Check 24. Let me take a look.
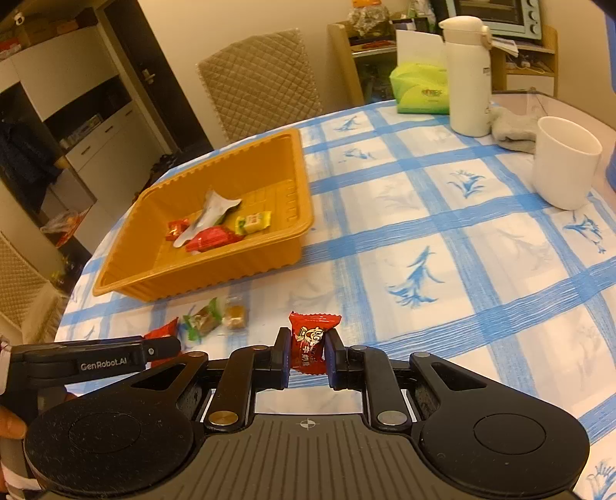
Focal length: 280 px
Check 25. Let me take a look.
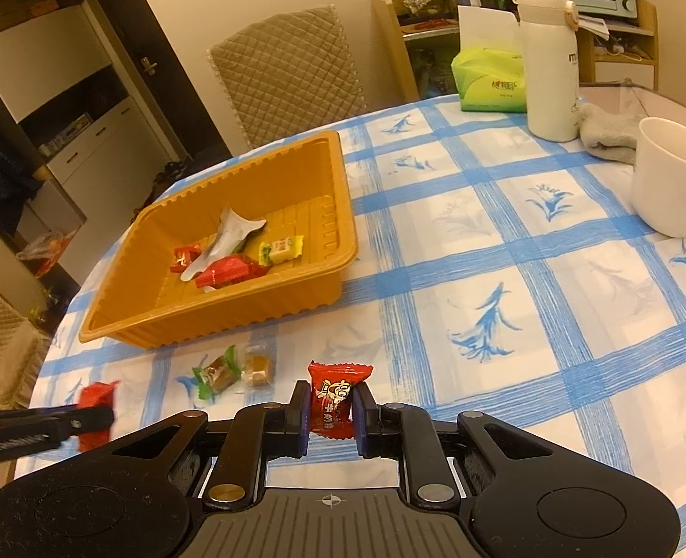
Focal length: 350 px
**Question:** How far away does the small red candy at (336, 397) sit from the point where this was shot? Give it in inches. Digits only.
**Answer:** 5.1

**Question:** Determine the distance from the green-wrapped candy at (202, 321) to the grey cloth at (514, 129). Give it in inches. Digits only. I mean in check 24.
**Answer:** 18.4

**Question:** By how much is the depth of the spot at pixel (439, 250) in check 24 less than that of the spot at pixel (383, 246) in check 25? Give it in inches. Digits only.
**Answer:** 2.6

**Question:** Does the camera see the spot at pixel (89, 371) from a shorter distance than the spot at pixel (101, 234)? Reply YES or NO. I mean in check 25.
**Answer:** YES.

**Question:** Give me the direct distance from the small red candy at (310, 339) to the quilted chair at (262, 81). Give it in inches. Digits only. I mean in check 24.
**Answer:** 44.7

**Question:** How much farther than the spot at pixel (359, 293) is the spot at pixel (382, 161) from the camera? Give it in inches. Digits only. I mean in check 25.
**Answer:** 5.2

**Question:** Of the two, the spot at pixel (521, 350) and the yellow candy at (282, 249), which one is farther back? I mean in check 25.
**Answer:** yellow candy at (282, 249)

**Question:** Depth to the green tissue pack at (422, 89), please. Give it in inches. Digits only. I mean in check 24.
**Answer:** 15.5

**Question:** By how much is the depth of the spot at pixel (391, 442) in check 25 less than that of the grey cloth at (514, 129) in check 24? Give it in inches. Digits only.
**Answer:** 8.1

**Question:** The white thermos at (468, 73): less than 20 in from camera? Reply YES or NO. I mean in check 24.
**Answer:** YES.

